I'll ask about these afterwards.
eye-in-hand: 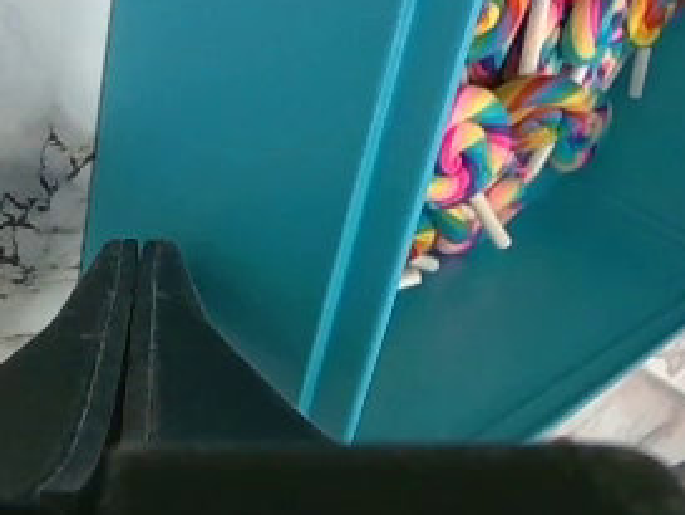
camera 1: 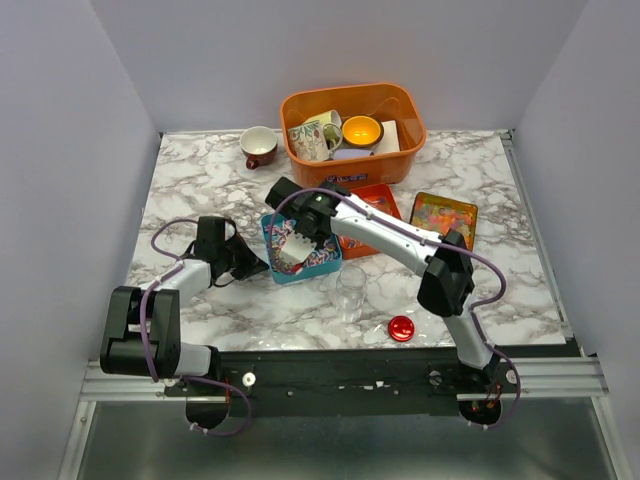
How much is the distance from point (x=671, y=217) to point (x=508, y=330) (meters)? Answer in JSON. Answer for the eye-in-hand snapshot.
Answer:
{"estimate_m": 0.077}
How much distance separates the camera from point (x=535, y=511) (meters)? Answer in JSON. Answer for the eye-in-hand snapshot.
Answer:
{"estimate_m": 0.035}
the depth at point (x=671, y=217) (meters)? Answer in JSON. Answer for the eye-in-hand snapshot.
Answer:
{"estimate_m": 0.281}
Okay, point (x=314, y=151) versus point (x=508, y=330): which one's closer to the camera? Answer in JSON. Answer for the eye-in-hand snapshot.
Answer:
{"estimate": "point (x=314, y=151)"}
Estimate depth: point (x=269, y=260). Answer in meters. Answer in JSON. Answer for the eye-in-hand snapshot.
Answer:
{"estimate_m": 0.130}
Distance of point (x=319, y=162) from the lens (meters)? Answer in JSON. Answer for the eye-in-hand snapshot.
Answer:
{"estimate_m": 0.120}
